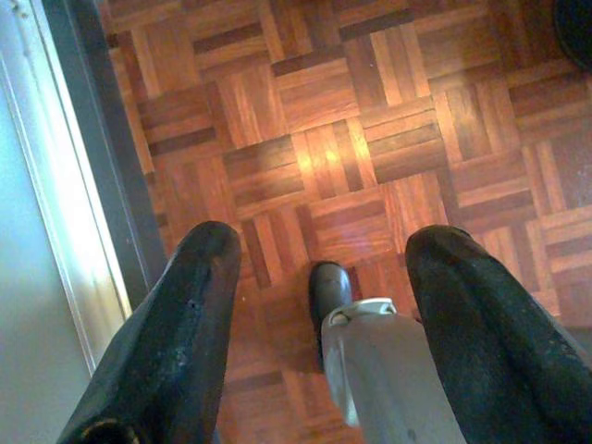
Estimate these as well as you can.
How much distance separates the camera from the surface at (263, 351), in cm? Answer in JSON.
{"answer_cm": 66.9}
Is the surface at (250, 363) nearer to the camera than the surface at (19, 16), or the other way round? Answer in JSON.
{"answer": "surface at (19, 16)"}
Along the optical axis, what's the offset from the surface at (83, 314) to the surface at (228, 100), in cm? Answer in JSON.
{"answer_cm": 13.6}
Along the viewing direction, how far away is the surface at (272, 265), in cm? Answer in JSON.
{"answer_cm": 66.3}
What depth would a depth sensor at the camera report for the surface at (292, 415), in cm? Answer in JSON.
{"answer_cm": 67.0}
Find the real distance, not the image one, between the surface at (263, 351) and the surface at (292, 415). Answer in cm. Answer in JSON.
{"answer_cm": 12.8}
Distance, the surface at (83, 314) to the surface at (250, 363), in cm? Answer in JSON.
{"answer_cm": 28.9}
